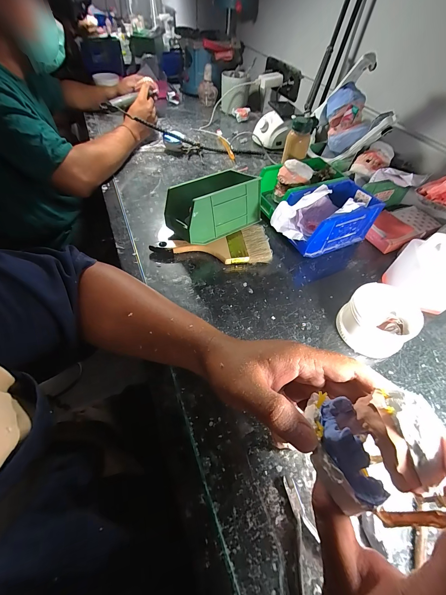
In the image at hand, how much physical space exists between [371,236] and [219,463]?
0.493 meters

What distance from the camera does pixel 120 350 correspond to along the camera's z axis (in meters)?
0.316

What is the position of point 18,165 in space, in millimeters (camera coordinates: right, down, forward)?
(-429, -277, 534)

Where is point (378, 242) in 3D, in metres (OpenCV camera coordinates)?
(0.311, -0.109, 0.510)

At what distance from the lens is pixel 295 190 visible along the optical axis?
482 millimetres

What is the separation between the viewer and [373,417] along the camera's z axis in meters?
0.168

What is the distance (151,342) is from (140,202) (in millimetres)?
403

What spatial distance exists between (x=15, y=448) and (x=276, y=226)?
0.439 metres

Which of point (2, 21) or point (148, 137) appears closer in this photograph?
point (2, 21)

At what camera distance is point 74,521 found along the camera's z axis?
0.754 ft

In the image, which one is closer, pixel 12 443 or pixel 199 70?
pixel 12 443

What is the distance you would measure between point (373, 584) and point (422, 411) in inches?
4.06

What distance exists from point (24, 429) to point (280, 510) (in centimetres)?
25.9

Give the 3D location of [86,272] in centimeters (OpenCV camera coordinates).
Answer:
(-18.0, -3.3, 33.6)

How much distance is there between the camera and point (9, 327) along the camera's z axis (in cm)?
24.3

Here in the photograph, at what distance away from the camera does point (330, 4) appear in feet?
3.046

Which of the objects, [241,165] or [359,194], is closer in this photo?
[359,194]

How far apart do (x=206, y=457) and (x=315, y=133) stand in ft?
2.507

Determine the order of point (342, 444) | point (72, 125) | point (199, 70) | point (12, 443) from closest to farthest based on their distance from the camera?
point (342, 444), point (12, 443), point (199, 70), point (72, 125)

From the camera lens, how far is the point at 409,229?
1.675 ft

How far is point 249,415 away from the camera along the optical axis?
318 millimetres

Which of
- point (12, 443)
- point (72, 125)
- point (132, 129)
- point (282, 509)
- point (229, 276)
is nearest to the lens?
point (12, 443)

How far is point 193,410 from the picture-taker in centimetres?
32.2
